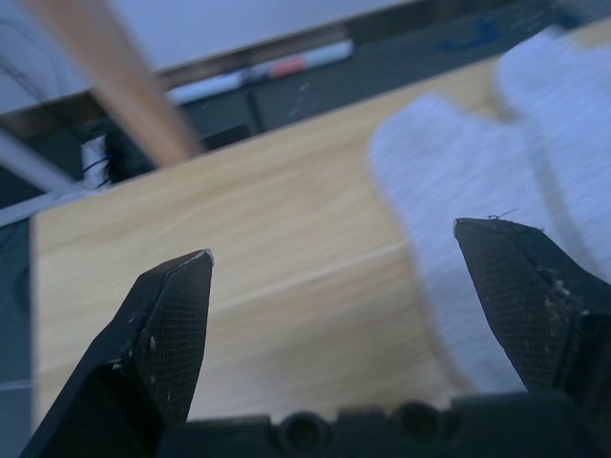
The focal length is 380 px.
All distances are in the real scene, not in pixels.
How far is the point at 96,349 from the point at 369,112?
223 mm

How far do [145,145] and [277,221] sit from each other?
9.1 centimetres

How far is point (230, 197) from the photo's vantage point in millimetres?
233

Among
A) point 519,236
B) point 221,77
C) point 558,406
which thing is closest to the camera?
point 558,406

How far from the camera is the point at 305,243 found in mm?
214

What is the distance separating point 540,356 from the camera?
0.071 metres

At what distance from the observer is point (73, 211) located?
242 mm

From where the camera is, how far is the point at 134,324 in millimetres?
67

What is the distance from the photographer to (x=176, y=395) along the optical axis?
7.5 cm

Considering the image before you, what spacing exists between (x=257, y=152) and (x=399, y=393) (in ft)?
0.537

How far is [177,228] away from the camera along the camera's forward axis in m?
0.228

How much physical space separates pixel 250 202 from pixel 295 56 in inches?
35.15

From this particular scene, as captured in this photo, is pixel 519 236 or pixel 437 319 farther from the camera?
pixel 437 319

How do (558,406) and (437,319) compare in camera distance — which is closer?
(558,406)

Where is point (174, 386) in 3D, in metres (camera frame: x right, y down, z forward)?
(-0.026, 0.033, 0.074)

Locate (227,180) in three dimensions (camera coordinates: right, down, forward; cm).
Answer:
(-4.9, -2.7, 23.8)

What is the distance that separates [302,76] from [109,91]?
0.903 meters

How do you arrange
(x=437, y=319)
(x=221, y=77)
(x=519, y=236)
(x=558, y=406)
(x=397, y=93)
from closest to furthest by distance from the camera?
(x=558, y=406) → (x=519, y=236) → (x=437, y=319) → (x=397, y=93) → (x=221, y=77)

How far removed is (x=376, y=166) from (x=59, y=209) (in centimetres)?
20.6

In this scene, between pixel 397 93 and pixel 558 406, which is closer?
pixel 558 406

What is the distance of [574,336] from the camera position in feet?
0.206

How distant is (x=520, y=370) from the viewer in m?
0.078

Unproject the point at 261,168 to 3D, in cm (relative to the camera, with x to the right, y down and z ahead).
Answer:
(-2.8, -3.5, 24.0)
